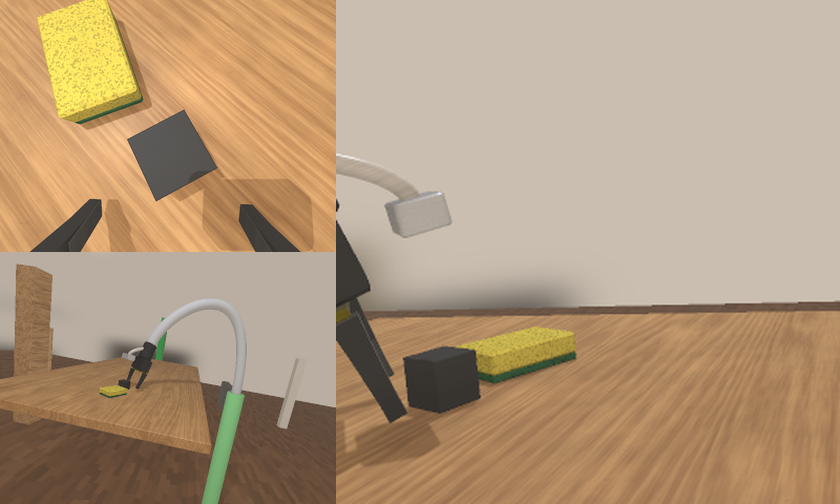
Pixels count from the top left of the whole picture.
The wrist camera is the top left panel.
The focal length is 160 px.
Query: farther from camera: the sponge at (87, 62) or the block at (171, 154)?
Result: sponge
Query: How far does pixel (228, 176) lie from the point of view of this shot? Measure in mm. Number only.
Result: 118
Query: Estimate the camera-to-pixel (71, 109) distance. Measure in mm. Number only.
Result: 109
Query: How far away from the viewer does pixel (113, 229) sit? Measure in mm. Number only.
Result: 115
